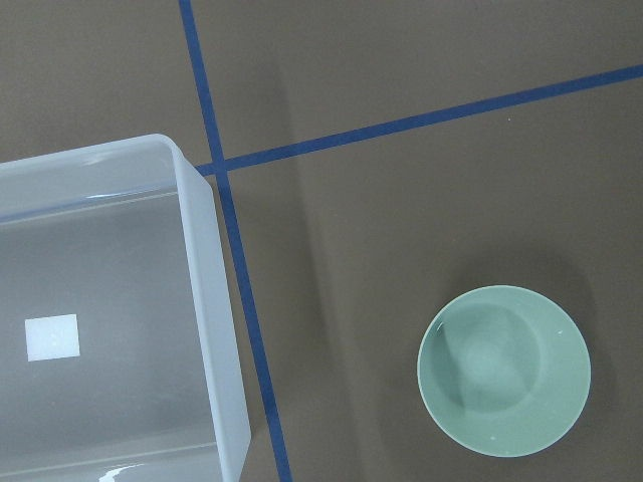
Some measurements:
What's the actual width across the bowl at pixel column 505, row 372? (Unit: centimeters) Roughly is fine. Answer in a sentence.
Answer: The estimated width of the bowl at pixel column 505, row 372 is 12 centimeters.
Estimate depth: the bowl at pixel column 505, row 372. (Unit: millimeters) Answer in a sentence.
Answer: Relative to the camera, the bowl at pixel column 505, row 372 sits at a depth of 365 millimeters.
